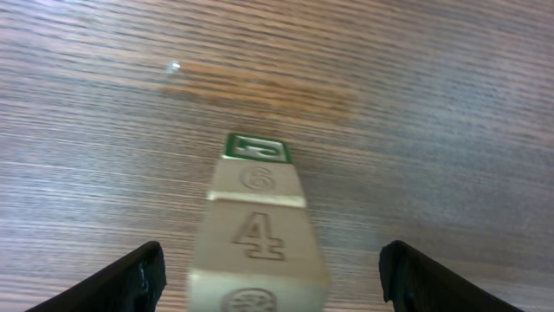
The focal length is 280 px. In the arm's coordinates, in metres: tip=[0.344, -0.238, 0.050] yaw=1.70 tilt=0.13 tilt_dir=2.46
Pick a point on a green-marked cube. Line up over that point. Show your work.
Green-marked cube: at (251, 147)
Going straight down, the gripper lands at: (266, 179)
Error right in the image: about -0.008 m
Error up in the image: about 0.022 m
Image right, in the arm's axes = (cos(yaw), sin(yaw)) = (cos(1.70), sin(1.70)) = (-0.129, 0.992)
Image up, in the arm's axes = (-sin(yaw), cos(yaw)) = (-0.992, -0.129)
Move = error right * image right + error up * image up = -0.008 * (-0.129, 0.992) + 0.022 * (-0.992, -0.129) = (-0.021, -0.011) m
Target = tip + move = (0.344, -0.238) + (-0.021, -0.011) = (0.323, -0.249) m
Distance to move = sqrt((-0.021)^2 + (-0.011)^2) = 0.024 m
Lined up before moving (within 0.02 m)? 0.024 >= 0.02, so no
